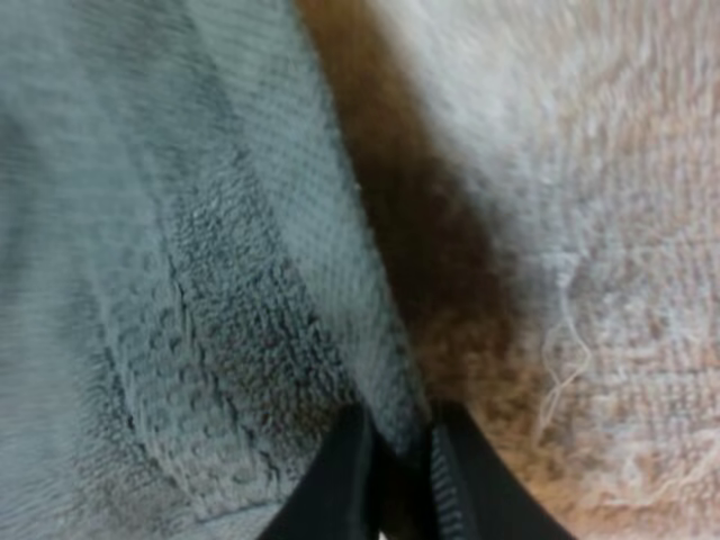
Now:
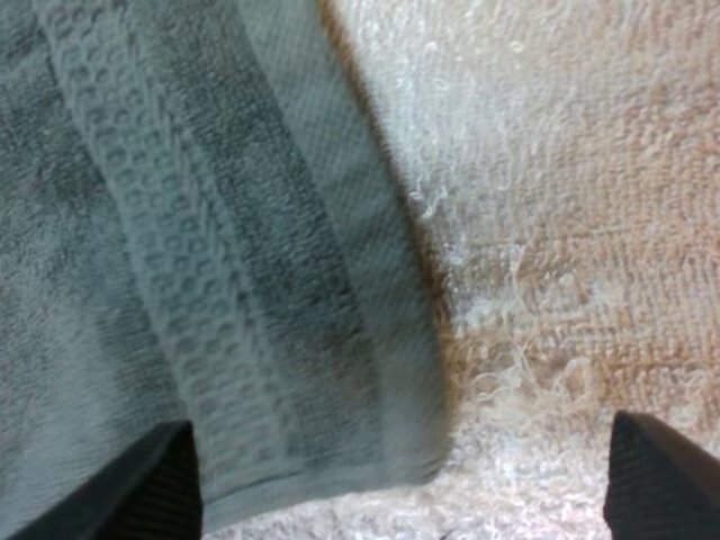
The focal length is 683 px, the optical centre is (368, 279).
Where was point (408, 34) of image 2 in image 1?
out of view
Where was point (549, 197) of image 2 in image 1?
[615, 197]
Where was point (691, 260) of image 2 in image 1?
out of view
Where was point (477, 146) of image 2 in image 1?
[524, 132]
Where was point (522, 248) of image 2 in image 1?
[578, 259]
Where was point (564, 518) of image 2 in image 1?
out of view
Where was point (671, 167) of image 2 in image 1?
out of view
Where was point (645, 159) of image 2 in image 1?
out of view
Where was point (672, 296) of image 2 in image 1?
out of view
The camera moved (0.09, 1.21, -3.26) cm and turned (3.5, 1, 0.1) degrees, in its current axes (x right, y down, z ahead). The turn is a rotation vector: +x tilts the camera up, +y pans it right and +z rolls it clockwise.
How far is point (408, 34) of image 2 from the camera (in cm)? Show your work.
In image 1: out of view, so can't triangulate
Estimated depth ≈ 16.4 cm
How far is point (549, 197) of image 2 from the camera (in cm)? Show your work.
In image 1: (615, 197)
Lens distortion: small
With the camera's turn undone = (615, 197) rotated by (-3.5, -1, -0.1) degrees = (600, 239)
Disparity in x = 600 − 549 = 51 px
Pixels from centre = 600 − 368 = 232 px
Depth = (focal length × move right − pixels from centre × move ahead) / disparity = (683 × 0.09 − 232 × (-3.26)) / 51 = (61.47 − (-756.32)) / 51 = 817.79 / 51 = 16.0 cm
